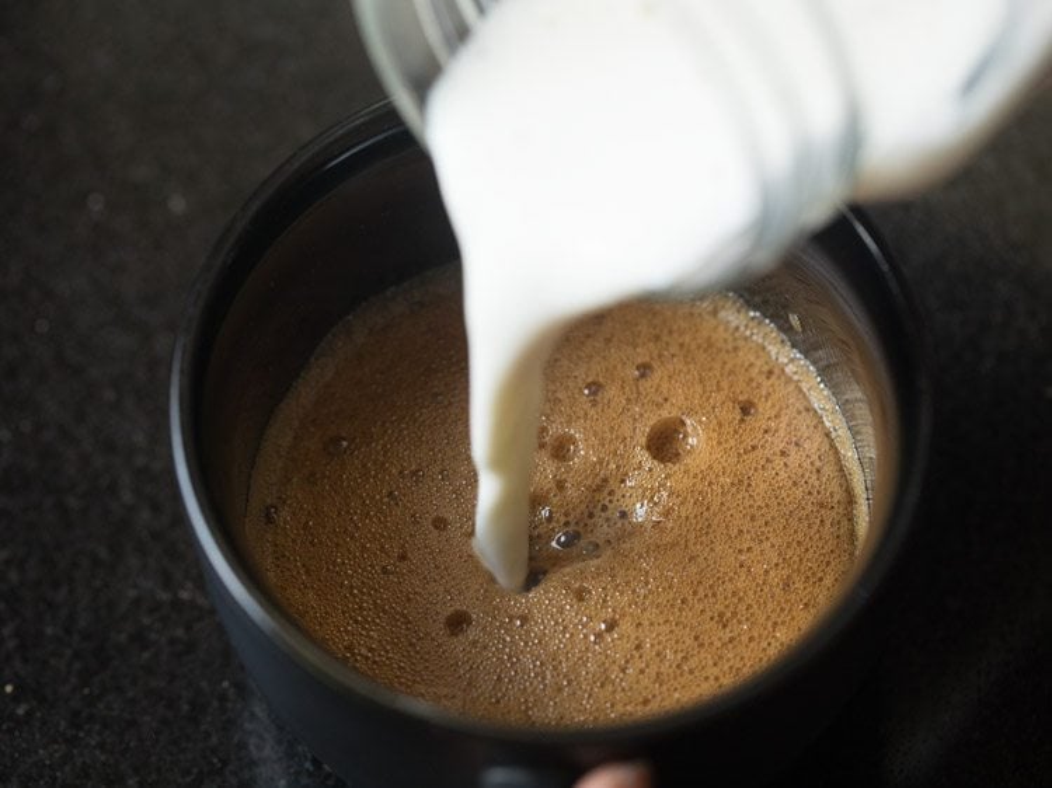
<question>Let's figure out how wide the mug rim is.
(A) 14.1 centimeters (B) 3.4 centimeters (C) 8.8 centimeters (D) 5.5 centimeters</question>
<answer>C</answer>
<question>how far away is the mug rim from the camera in this shot
(A) 55.9 centimeters (B) 28.1 centimeters</question>
<answer>B</answer>
